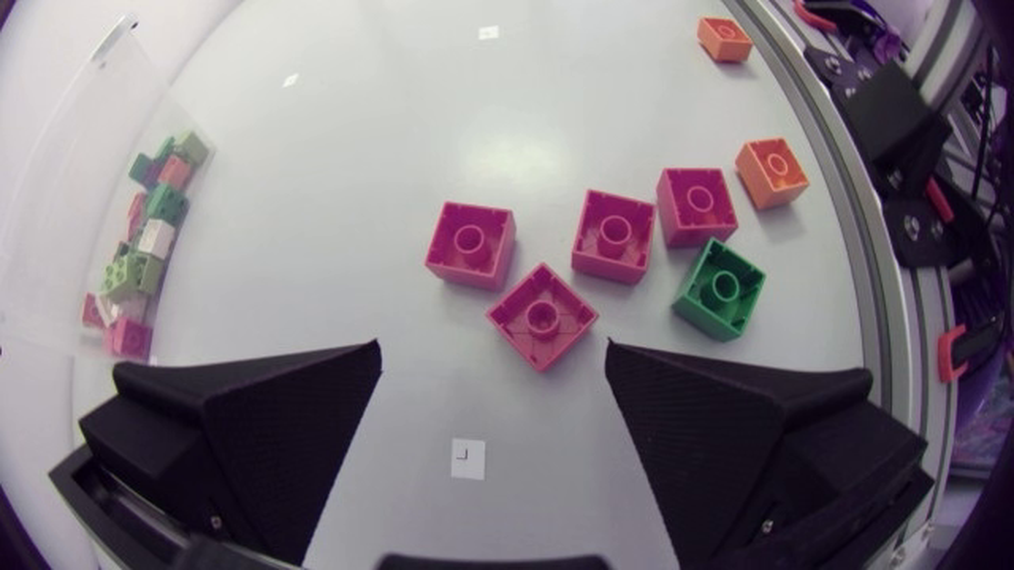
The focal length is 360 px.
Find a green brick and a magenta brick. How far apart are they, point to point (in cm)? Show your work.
Green brick: pixel (720, 290), depth ≈ 13.6 cm
Magenta brick: pixel (544, 317), depth ≈ 14.4 cm
Gap across the image ≈ 8.0 cm
Depth gap = 14.4 - 13.6 = 0.8 cm
Distance = √(gap across the image² + depth gap²) = √(8.0² + 0.8²) = 8.0 cm
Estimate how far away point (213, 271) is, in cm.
20.9
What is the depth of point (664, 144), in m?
0.179
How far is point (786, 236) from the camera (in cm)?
14.6
